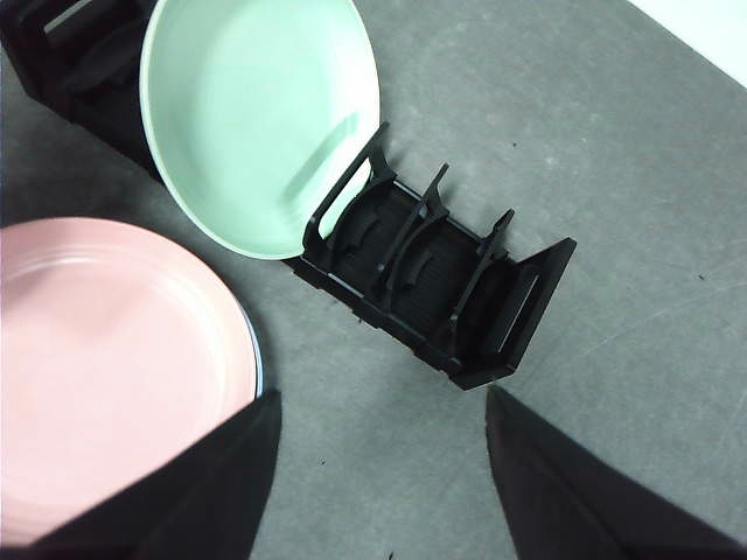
What distance is the pink plate located at (128,350) from the robot's fingertips? Give it in millimetres. No need to be exact.
Answer: 282
Looking down the gripper's axis, how far ahead of the tips is the green plate located at (260,88)? Give it in millimetres. No need to be exact.
Answer: 283
Is the green plate located at (260,88) on the gripper's line, within 50 millimeters? Answer yes or no.
Answer: no
